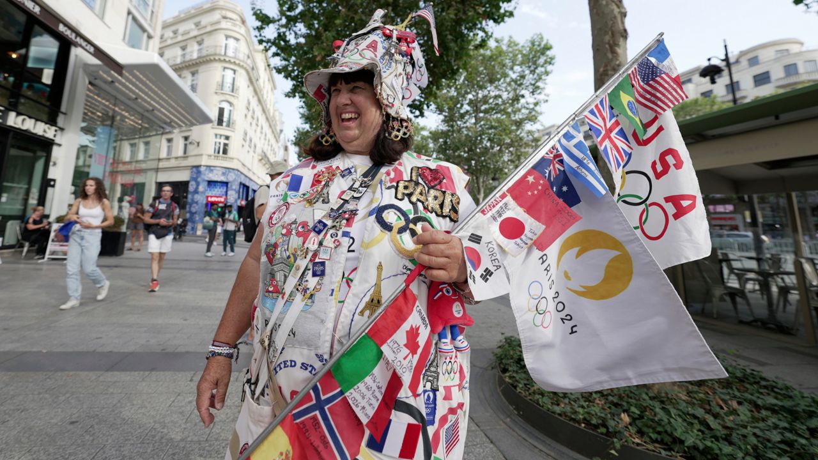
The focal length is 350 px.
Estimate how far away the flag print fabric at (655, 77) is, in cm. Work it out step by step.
Endpoints: (646, 54), (669, 110)
Physical size ≈ 26.2 cm
Size in the image = √((669 - 646)² + (110 - 54)²) = 61 px
Depth = focal length × physical size / size in the image = 350 × 26.2 / 61 = 150.3 cm
